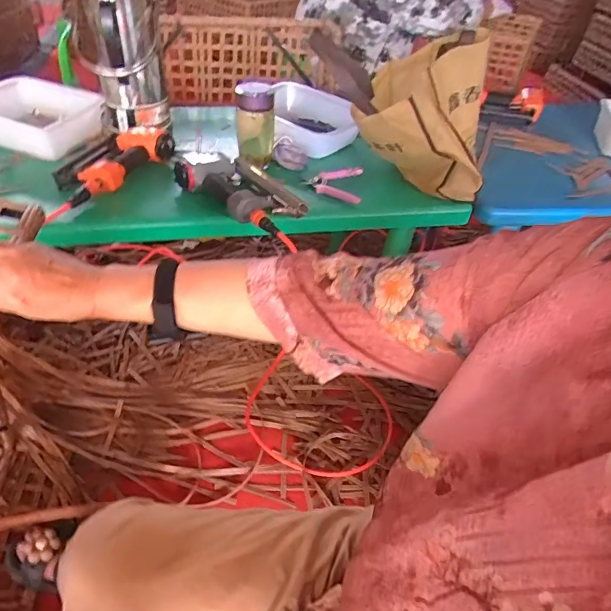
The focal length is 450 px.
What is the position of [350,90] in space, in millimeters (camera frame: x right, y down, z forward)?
(76, -372, 806)

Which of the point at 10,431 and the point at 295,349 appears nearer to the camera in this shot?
the point at 295,349

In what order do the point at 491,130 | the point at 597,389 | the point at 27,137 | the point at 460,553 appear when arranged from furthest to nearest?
the point at 491,130 > the point at 27,137 > the point at 460,553 > the point at 597,389

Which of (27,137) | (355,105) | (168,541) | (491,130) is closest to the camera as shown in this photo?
(168,541)

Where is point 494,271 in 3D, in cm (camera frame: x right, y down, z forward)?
(10.9, -1.9, 26.6)

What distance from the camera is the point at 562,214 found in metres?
1.000

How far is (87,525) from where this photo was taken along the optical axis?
0.442 metres

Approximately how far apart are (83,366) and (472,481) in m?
1.034

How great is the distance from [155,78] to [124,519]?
961mm

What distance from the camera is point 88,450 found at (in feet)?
2.997

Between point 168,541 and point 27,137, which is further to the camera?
point 27,137

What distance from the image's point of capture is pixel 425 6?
1.868 meters

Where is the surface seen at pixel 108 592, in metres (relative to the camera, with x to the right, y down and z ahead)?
(-0.174, 0.253, 0.368)

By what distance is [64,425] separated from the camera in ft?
3.211

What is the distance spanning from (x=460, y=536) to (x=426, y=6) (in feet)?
7.009

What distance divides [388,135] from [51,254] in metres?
0.647

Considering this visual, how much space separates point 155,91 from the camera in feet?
3.441

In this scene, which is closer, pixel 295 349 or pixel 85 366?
pixel 295 349

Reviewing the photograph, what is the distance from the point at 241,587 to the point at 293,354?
223 millimetres

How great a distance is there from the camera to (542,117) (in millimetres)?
1374

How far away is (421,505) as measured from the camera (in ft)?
0.976

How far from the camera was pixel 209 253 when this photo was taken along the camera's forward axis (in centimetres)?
147.7

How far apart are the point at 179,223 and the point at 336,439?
59.8 centimetres
